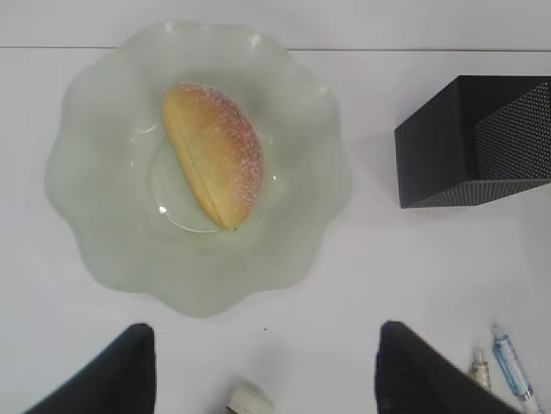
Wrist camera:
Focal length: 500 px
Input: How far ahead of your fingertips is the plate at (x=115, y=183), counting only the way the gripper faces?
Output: approximately 27.7 cm
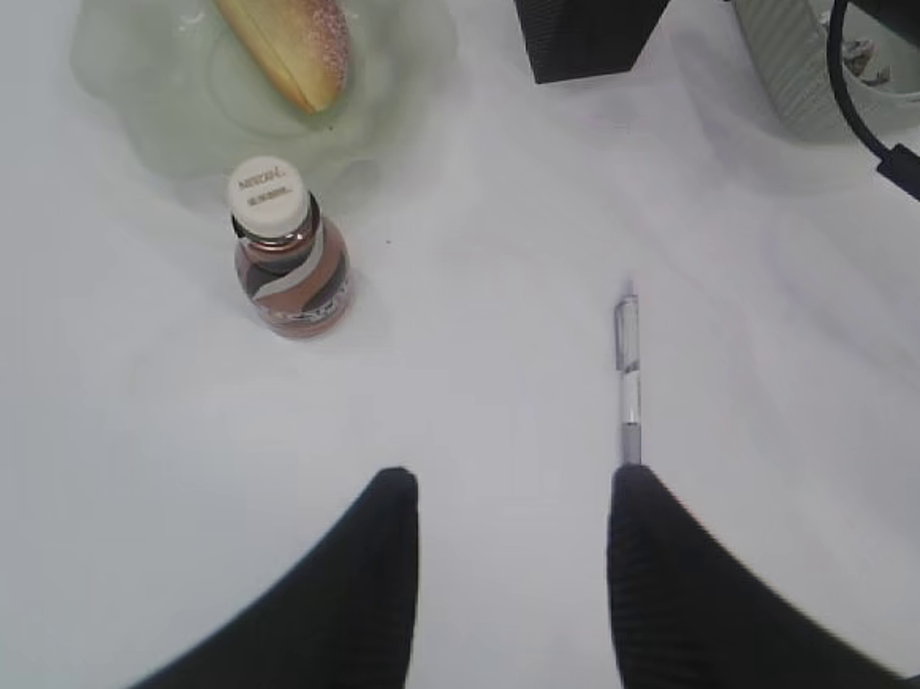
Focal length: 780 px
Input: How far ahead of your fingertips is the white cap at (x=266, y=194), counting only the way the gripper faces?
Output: approximately 22.0 cm
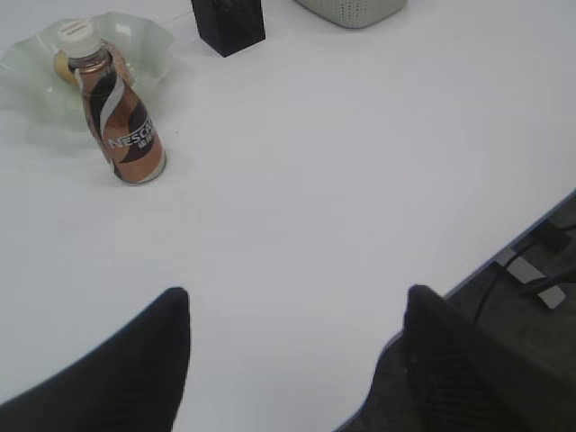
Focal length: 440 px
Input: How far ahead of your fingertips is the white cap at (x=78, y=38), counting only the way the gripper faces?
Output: approximately 28.2 cm
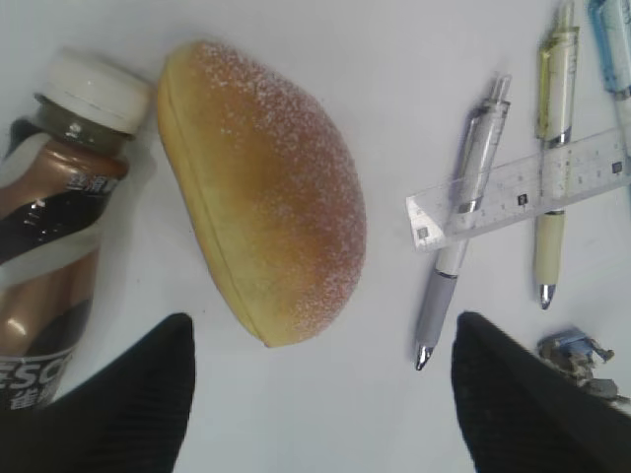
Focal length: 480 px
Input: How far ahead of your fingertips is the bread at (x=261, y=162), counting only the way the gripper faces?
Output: approximately 4.6 cm
